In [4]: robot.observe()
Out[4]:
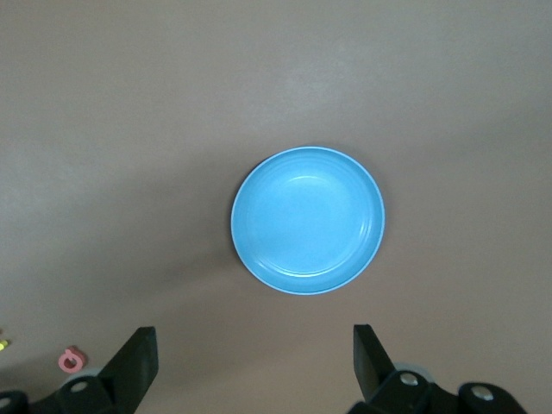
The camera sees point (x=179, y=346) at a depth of 48.3 cm.
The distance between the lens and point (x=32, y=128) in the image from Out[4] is 40.7 cm.
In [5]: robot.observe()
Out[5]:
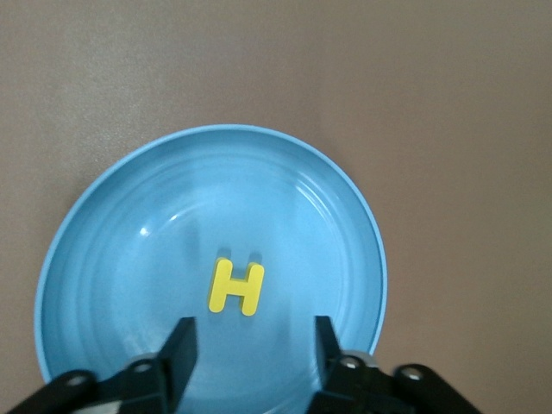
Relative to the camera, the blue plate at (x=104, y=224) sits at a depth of 17.3 cm.
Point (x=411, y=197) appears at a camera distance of 25.6 cm.
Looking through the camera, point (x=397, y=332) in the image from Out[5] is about 25.6 cm away.
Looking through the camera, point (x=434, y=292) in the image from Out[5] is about 26.7 cm away.
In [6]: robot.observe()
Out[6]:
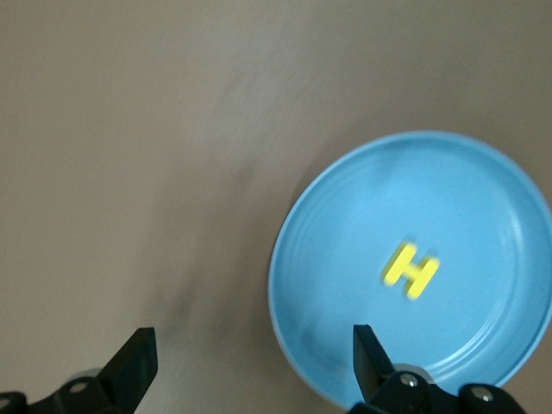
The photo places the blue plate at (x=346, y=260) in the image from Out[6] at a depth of 23.6 cm.
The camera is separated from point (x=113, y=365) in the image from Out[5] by 18.0 cm.
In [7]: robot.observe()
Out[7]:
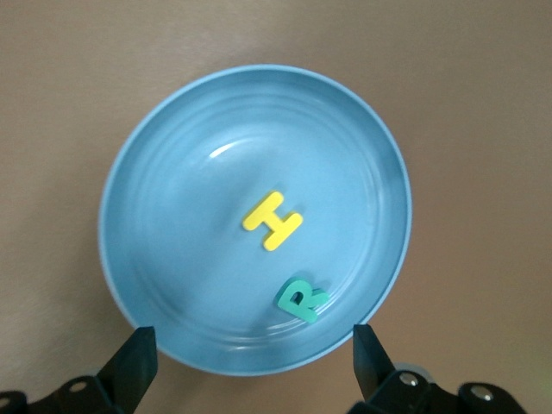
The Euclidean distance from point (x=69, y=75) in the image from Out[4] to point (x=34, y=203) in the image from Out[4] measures 16.8 cm.
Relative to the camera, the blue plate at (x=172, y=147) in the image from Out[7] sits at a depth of 19.6 cm.
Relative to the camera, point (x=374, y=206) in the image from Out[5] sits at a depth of 24.4 cm.
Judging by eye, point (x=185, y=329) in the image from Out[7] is 21.6 cm from the camera.
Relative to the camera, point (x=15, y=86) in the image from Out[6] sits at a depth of 21.6 cm.
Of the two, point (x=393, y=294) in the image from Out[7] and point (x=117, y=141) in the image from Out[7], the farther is point (x=393, y=294) in the image from Out[7].
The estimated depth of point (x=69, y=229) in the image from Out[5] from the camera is 15.9 cm.
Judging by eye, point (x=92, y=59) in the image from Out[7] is 18.5 cm from the camera.
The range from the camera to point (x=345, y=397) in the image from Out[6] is 23.1 cm.
